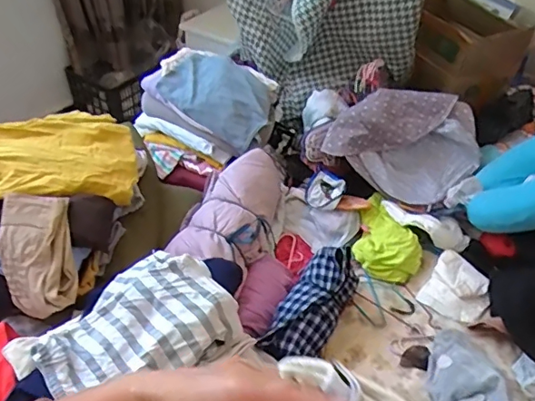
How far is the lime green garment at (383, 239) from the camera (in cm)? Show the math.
Edges: (360, 211), (417, 273)
Physical size ≈ 19.7 cm
Size in pixels = √((417 - 360)² + (273 - 211)²) = 84 px
Focal length ≈ 510 px
Depth = focal length · physical size / size in pixels = 510 · 19.7 / 84 = 119.6 cm
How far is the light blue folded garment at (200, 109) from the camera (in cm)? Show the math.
Edges: (156, 71), (267, 126)
Physical size ≈ 32.3 cm
Size in pixels = √((267 - 156)² + (126 - 71)²) = 124 px
Depth = focal length · physical size / size in pixels = 510 · 32.3 / 124 = 132.8 cm
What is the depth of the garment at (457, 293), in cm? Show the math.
Edges: (428, 277), (488, 312)
Physical size ≈ 15.0 cm
Size in pixels = √((488 - 428)² + (312 - 277)²) = 69 px
Depth = focal length · physical size / size in pixels = 510 · 15.0 / 69 = 110.9 cm
